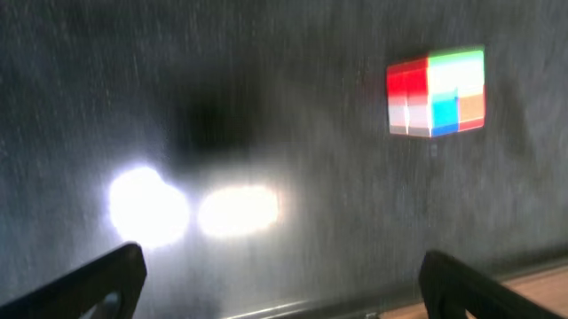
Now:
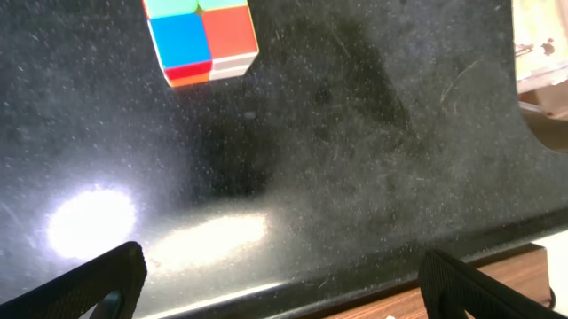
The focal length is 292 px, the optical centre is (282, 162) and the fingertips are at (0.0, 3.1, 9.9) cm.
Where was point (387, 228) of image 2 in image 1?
[508, 233]
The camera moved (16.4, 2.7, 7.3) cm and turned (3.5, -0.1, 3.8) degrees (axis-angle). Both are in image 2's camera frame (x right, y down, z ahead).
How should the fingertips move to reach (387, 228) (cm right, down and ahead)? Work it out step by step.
In image 1: (508, 233)
Lens distortion: small
Corrected for the turn = (508, 233) rotated by (-3.5, 0.1, -3.8) degrees = (517, 237)
Shift in x = 517 - 387 = 130 px
Pixels from centre = 517 - 282 = 235 px
Depth = (focal length * move right - pixels from centre * move ahead) / shift = (292 * 16.4 - 235 * 7.3) / 130 = (4788.8 - 1715.5) / 130 = 3073.3 / 130 = 23.6 cm
Right of the camera = (x - centre x) * depth / focal length = (387 - 282) * 23.6 / 292 = 8.5 cm
Down from the camera = (y - centre y) * depth / focal length = (228 - 162) * 23.6 / 292 = 5.3 cm
From the fingertips = (right, down, depth) - fingertips = (8.5, 5.3, 23.6) - (0.0, 3.1, 9.9) = (8.5, 2.2, 13.7) cm
Would the fingertips close on that exact spot? no
